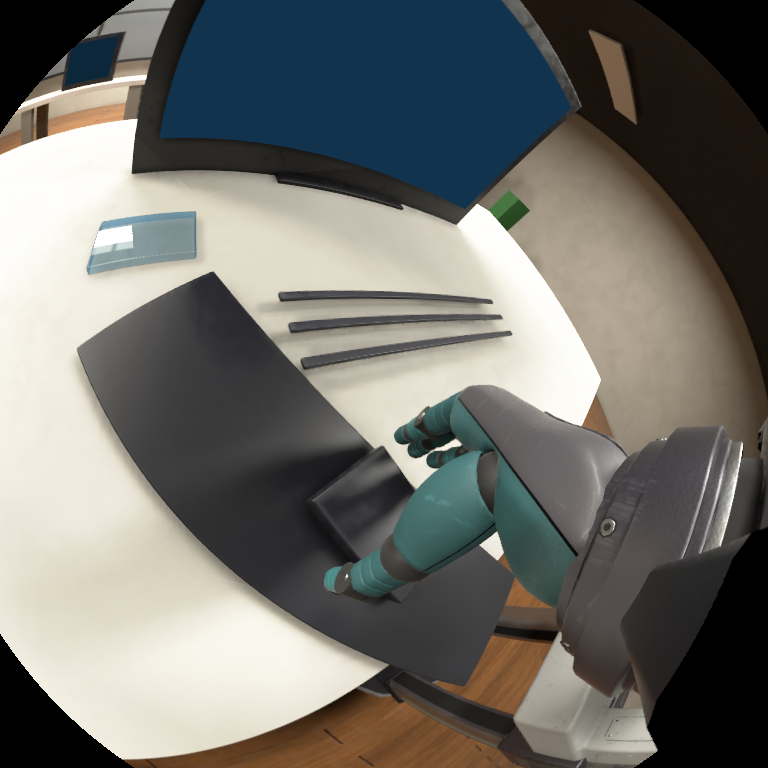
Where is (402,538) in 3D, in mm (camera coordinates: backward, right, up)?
(-84, 6, -53)

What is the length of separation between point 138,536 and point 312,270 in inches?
11.82

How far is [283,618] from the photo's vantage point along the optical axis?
13.2 cm

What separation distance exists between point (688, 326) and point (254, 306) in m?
5.149

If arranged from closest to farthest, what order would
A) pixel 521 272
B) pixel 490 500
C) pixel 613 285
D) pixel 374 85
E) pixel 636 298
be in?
pixel 490 500, pixel 374 85, pixel 521 272, pixel 636 298, pixel 613 285

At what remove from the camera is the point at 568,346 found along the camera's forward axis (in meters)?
0.785

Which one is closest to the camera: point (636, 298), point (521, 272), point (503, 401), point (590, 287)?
point (503, 401)

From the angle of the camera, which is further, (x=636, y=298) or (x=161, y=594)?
(x=636, y=298)

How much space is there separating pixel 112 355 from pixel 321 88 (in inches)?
16.20

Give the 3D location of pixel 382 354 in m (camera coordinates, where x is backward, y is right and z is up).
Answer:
(-0.260, -0.001, 0.028)

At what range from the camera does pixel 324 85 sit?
0.212 metres

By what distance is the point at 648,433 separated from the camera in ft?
9.835

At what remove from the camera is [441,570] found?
0.638 feet

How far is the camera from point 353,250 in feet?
1.141

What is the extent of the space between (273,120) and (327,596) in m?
0.534

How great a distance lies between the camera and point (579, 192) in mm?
3007

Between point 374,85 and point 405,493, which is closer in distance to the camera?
point 405,493

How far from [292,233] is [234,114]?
0.213 m

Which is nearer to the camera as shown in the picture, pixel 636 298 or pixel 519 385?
pixel 519 385

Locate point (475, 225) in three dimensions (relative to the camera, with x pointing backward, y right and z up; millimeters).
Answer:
(-805, 314, 544)

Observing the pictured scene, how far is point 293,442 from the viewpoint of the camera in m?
0.183

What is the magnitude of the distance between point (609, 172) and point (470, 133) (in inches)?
199.10

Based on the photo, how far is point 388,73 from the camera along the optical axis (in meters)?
0.216
